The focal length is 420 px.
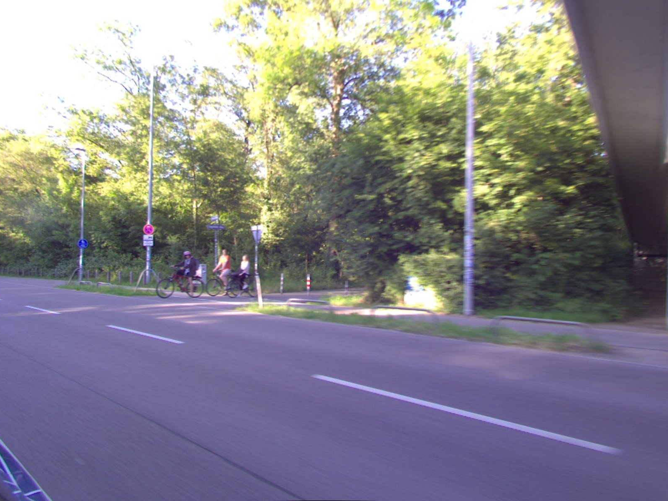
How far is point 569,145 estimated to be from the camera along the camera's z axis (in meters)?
13.7

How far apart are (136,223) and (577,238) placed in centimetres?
2932

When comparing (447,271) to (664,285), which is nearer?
(447,271)

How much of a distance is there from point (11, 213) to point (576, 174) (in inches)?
2005

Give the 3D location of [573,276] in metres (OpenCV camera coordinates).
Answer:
(6.79, 0.70, 11.89)

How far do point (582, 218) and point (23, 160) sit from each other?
164ft

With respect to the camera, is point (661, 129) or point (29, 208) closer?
point (661, 129)

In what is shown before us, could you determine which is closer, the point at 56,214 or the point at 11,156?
the point at 56,214

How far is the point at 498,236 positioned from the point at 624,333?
4.39 meters

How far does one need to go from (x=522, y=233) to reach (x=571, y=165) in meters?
6.40

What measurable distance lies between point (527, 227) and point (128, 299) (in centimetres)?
1325

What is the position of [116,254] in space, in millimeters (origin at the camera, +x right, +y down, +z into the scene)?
(-16063, 243, 30603)

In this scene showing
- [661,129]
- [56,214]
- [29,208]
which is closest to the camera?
[661,129]

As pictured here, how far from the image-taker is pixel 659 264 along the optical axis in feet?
94.2

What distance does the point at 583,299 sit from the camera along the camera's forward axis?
10719 millimetres

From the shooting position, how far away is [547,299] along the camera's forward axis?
447 inches

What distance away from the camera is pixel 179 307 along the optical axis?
1205 cm

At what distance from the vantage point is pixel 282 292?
63.0 feet

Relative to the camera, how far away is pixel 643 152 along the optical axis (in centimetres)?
1217

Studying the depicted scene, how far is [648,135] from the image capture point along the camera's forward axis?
10.7 m

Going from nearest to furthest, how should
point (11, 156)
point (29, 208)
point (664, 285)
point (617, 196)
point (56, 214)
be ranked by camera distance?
point (617, 196) < point (664, 285) < point (56, 214) < point (29, 208) < point (11, 156)

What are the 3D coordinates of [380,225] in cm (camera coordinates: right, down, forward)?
(151, -79, 1364)

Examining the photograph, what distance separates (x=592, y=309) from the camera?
35.3ft
